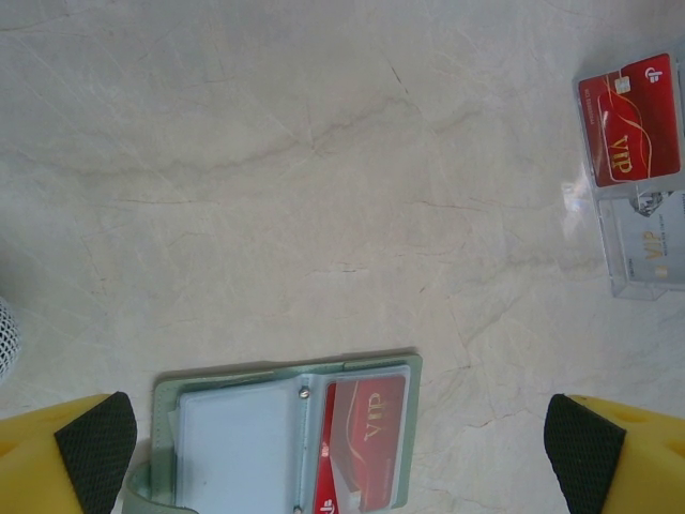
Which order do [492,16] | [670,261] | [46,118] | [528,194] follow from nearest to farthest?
[46,118], [492,16], [528,194], [670,261]

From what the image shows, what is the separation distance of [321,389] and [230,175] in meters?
0.123

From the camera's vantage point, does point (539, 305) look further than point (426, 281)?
Yes

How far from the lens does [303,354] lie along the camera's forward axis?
0.234 metres

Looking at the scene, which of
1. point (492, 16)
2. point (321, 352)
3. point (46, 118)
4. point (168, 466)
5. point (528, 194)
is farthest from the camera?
point (528, 194)

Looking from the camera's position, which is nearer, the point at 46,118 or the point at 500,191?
the point at 46,118

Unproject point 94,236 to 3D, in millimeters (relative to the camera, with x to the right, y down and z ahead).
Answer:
(-103, -10, 178)

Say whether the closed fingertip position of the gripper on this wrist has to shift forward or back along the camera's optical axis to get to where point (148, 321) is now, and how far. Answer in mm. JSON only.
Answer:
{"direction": "forward", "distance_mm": 100}

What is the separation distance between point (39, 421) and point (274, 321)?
149 mm

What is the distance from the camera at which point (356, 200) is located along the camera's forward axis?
0.238 m

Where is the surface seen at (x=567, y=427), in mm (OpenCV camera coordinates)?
(47, 35, 85)

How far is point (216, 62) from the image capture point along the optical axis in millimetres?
193

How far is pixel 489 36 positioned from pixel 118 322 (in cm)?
27.5

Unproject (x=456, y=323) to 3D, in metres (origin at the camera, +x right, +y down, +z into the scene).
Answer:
(0.082, 0.045, 0.288)

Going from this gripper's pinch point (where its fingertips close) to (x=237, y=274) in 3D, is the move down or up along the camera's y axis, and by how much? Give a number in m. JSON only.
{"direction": "up", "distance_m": 0.027}

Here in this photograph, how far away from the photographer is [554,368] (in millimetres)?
351

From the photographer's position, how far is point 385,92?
238mm

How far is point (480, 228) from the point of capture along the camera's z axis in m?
0.288

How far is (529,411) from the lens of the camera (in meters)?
0.341

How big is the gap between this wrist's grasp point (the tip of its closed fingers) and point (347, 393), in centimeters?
15.2

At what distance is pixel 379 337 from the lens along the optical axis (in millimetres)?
258

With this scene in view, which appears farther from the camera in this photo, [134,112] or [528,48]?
[528,48]

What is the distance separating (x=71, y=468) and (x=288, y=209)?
16.0cm

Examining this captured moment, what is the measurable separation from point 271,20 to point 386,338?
0.186 meters

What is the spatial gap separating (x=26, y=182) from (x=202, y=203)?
0.069m

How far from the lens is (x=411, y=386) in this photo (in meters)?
0.262

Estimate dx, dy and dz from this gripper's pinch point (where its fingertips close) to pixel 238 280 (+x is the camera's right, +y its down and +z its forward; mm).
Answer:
(-50, -24, 118)
